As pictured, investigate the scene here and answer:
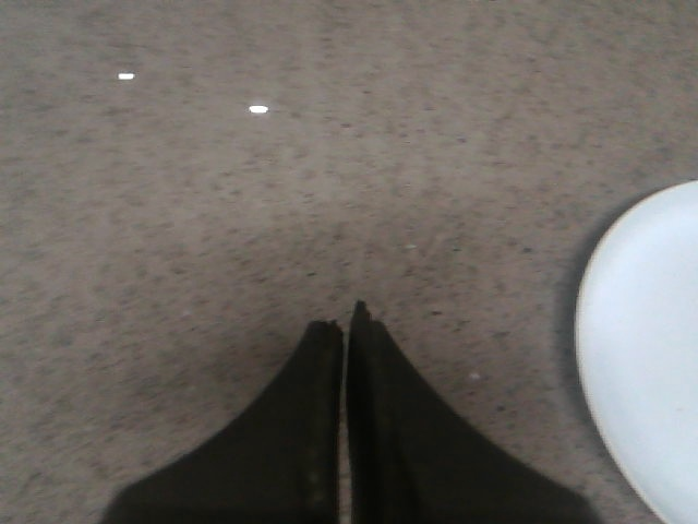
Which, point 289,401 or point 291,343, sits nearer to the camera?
point 289,401

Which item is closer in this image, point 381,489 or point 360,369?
point 381,489

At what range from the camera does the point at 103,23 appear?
311mm

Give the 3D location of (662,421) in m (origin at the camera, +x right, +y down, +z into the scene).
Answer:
(0.145, 0.085, 0.250)

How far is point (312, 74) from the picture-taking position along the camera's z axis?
305 mm

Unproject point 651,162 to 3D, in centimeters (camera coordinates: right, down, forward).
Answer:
(16.4, -4.1, 29.3)

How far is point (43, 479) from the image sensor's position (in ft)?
0.768

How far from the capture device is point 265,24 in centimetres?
31.5

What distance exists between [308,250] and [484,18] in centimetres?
17.8

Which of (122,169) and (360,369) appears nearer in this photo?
(360,369)

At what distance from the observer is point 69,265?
265 millimetres

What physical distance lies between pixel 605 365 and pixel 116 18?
12.68 inches

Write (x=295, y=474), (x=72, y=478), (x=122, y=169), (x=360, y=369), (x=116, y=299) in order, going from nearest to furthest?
(x=295, y=474) → (x=360, y=369) → (x=72, y=478) → (x=116, y=299) → (x=122, y=169)

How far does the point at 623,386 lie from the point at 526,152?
127mm

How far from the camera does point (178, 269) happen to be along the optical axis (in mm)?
266

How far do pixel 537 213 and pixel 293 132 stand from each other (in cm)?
13.7

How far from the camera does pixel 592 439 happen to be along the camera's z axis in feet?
0.813

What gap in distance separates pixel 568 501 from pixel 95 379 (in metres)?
0.238

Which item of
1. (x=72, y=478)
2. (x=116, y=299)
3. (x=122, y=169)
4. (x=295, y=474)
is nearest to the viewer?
(x=295, y=474)

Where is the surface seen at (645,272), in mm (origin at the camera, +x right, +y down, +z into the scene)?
(147, 17, 268)

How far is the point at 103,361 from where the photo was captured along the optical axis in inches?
9.87

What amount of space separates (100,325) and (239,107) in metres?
0.134

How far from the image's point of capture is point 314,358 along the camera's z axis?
0.100 metres
